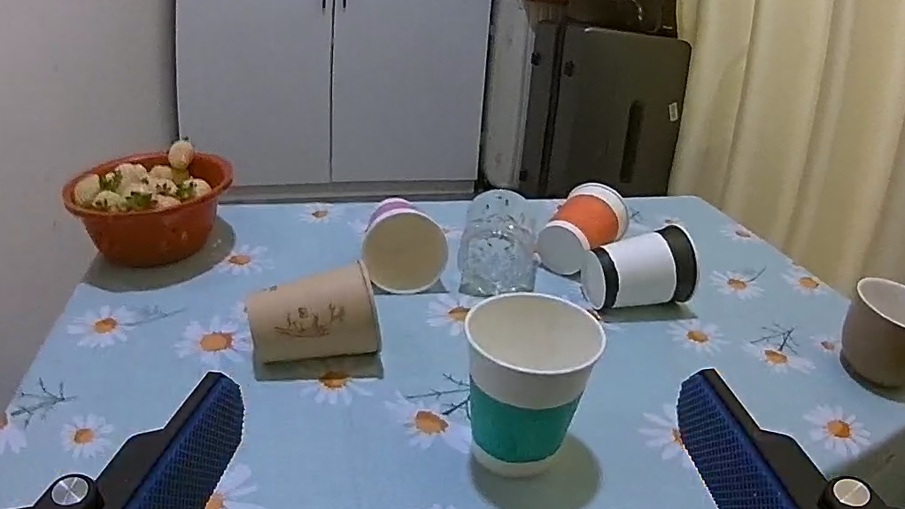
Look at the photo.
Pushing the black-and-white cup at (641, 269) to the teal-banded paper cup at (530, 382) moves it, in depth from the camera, closer
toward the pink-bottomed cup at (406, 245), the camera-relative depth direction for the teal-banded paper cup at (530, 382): farther
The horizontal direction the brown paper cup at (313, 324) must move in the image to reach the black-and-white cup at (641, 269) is right.
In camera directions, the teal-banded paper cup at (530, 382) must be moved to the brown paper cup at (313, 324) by 13.2 cm to the left, 0.9 cm up and 9.7 cm forward.
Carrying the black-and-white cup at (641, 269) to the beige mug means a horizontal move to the right in the frame.
